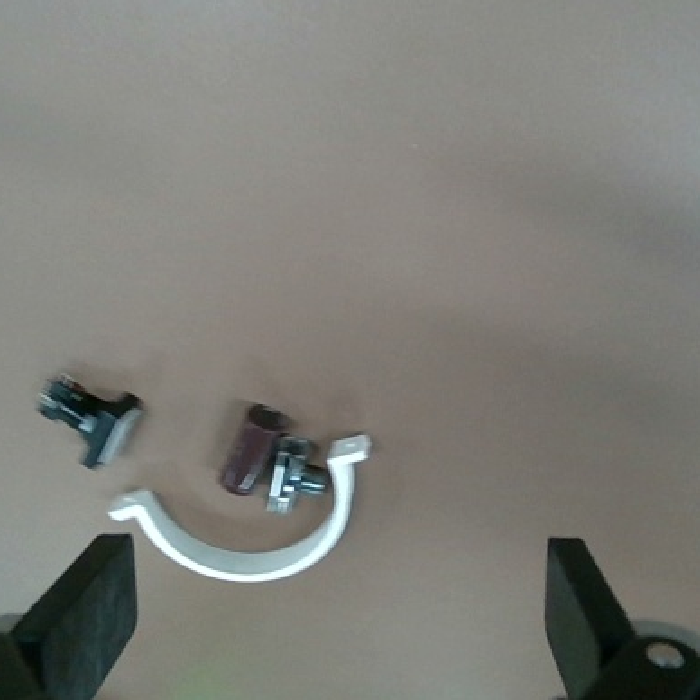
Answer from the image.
How much left-right adjustment before the fingers are lined up with the clamp at (253, 565) in centimeters? A rough figure will do. Answer in a sentence.
=> The lateral offset of the clamp at (253, 565) from the gripper fingertips is 9 centimetres to the left.
